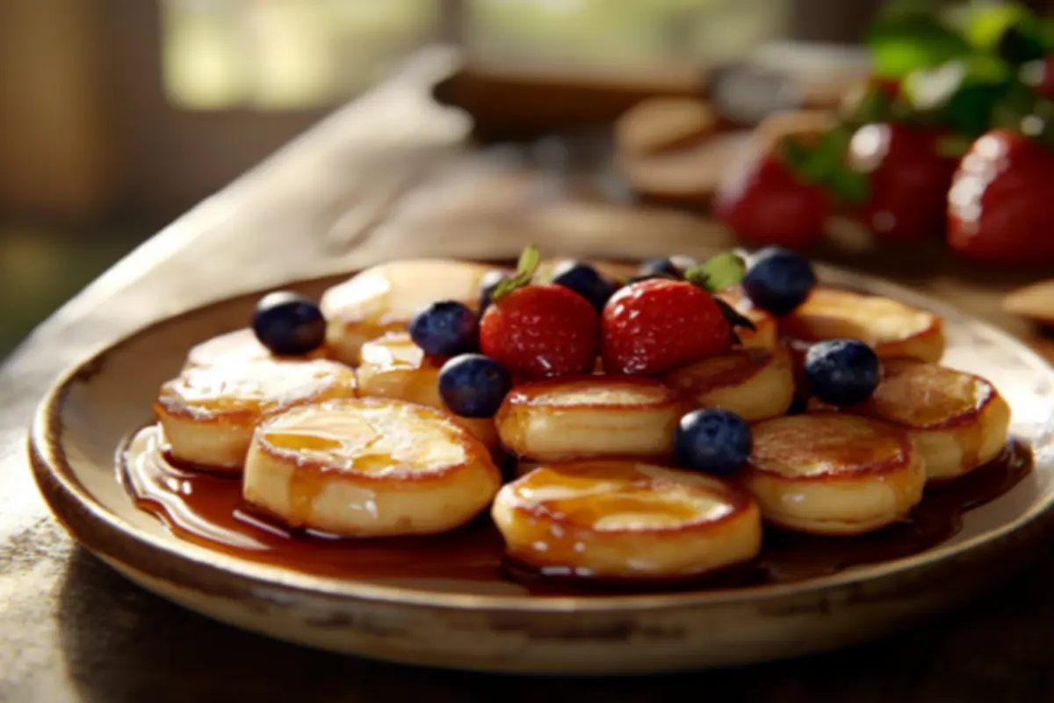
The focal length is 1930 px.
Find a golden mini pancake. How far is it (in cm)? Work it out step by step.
Pixel: (626, 521)
Opposite edges: (491, 514), (759, 527)
Size in the image = √((759 − 491)² + (527 − 514)²) = 268 px
True size ≈ 4.7 cm
Depth = focal length × true size / size in the image = 1930 × 4.7 / 268 = 33.8 cm
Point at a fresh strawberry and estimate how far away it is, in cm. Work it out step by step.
Pixel: (538, 327)
Opposite edges: (491, 294), (595, 365)
Size in the image = √((595 − 491)² + (365 − 294)²) = 126 px
True size ≈ 2.5 cm
Depth = focal length × true size / size in the image = 1930 × 2.5 / 126 = 38.3 cm
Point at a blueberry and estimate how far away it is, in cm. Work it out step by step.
Pixel: (842, 371)
Opposite edges: (805, 365), (878, 376)
Size in the image = √((878 − 805)² + (376 − 365)²) = 74 px
True size ≈ 1.5 cm
Depth = focal length × true size / size in the image = 1930 × 1.5 / 74 = 39.1 cm
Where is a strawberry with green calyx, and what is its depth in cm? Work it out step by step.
Pixel: (670, 320)
Opposite edges: (602, 354), (744, 270)
Size in the image = √((744 − 602)² + (354 − 270)²) = 165 px
True size ≈ 3.3 cm
Depth = focal length × true size / size in the image = 1930 × 3.3 / 165 = 38.6 cm
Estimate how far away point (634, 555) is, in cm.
33.1
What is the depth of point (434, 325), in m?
0.396
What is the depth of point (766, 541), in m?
0.352
